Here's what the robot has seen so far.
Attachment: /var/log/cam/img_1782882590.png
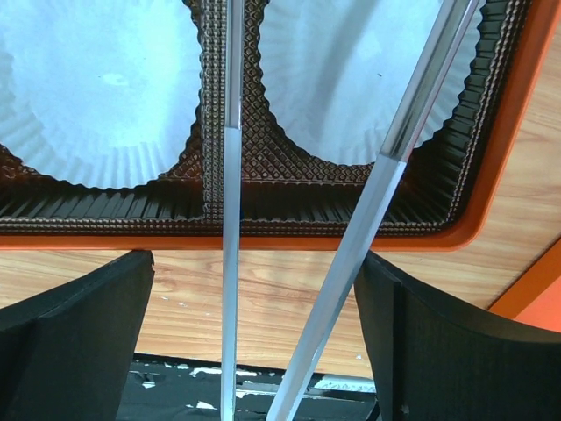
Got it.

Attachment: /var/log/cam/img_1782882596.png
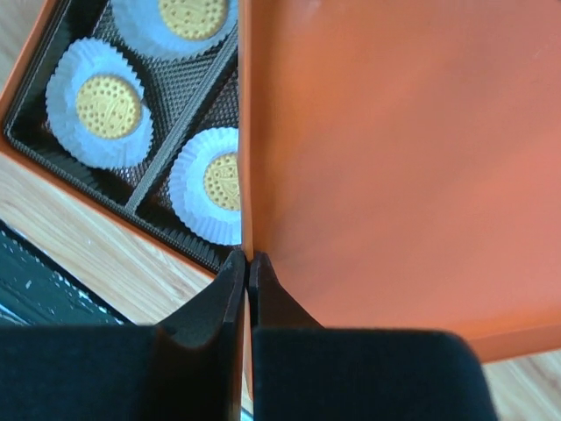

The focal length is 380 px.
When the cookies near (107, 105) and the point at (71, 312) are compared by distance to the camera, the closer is the cookies near (107, 105).
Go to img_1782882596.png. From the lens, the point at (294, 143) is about 0.148 m away.
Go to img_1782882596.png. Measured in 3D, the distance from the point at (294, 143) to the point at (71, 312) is 0.318 m.
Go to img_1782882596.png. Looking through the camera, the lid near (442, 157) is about 0.174 m away.
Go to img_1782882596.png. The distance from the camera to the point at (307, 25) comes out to 0.131 m.
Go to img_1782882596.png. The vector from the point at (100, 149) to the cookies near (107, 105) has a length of 0.036 m.
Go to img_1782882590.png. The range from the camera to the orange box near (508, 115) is 0.144 m.
